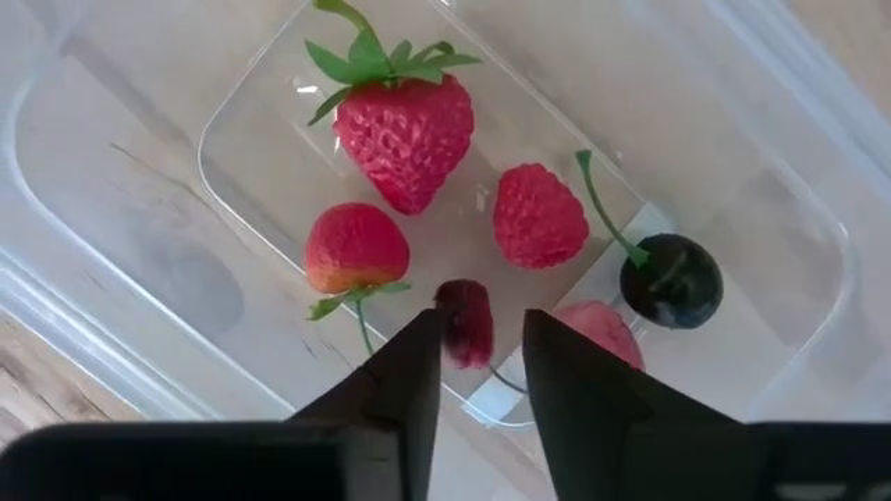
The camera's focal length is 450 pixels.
If a box is put right beside the smaller strawberry at pixel column 358, row 248 on its left-hand side in the picture, is it horizontally closer to the raspberry than the smaller strawberry at pixel column 358, row 248 is?
no
In the camera view, which side of the dark cherry at pixel column 671, row 280, right or left, faces away from the gripper?
right
Which side of the image is free of the dark cherry at pixel column 671, row 280, left or right?
left
A list of the two items meant to run from right to left was accidentally written left to right. Which item heads that mistaken list, the large strawberry at pixel column 405, row 127 or the raspberry?
the large strawberry
